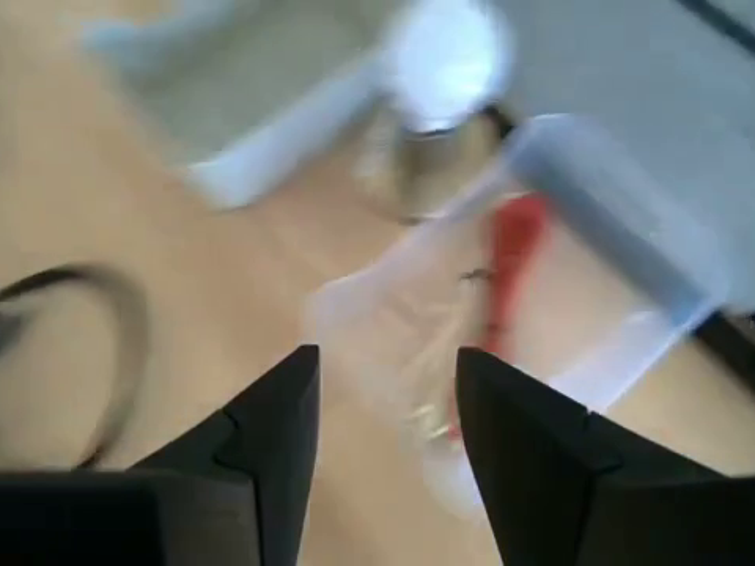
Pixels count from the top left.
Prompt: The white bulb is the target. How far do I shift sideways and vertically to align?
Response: Just 3.8 centimeters right and 7.5 centimeters up.

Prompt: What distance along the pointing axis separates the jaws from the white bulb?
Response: 16.3 centimeters in the pointing direction.

